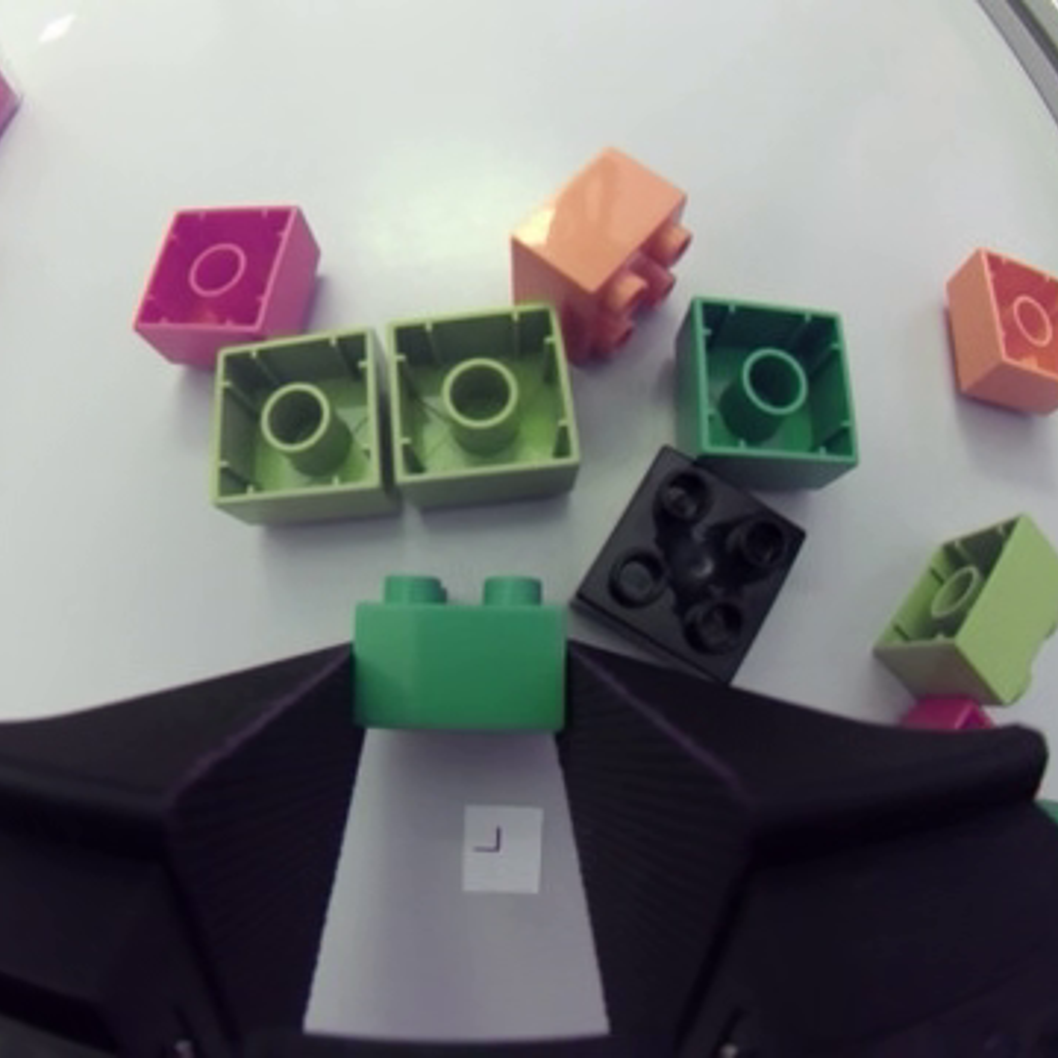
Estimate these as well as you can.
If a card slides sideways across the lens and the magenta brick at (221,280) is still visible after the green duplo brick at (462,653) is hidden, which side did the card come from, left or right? Right
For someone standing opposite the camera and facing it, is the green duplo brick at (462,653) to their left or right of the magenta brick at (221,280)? Left
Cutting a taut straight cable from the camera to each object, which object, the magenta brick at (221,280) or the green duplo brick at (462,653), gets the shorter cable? The green duplo brick
